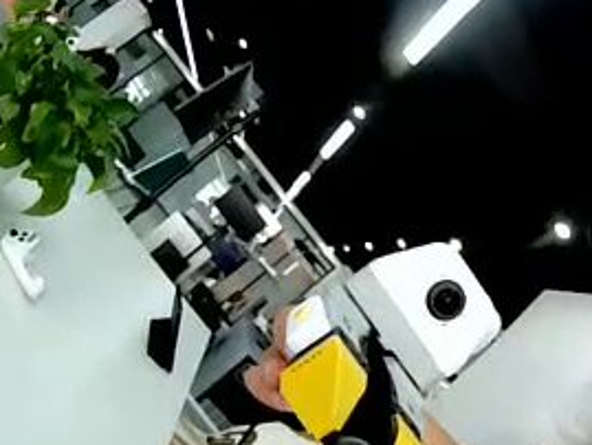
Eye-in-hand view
Please tell me the depth of the spot at (318,371) as seen from the camera. I need it in meters. Answer: approximately 0.16m
What's the camera's distance to the spot at (159,377)? I need it in meters. Answer: approximately 0.87m
Quick one: depth of the spot at (111,214)? I need it in meters. Answer: approximately 1.53m
Of the spot at (97,29) and the spot at (212,393), which one is farther from the camera? Answer: the spot at (97,29)
Give me the depth of the spot at (84,426). I need it in meters. Answer: approximately 0.49m
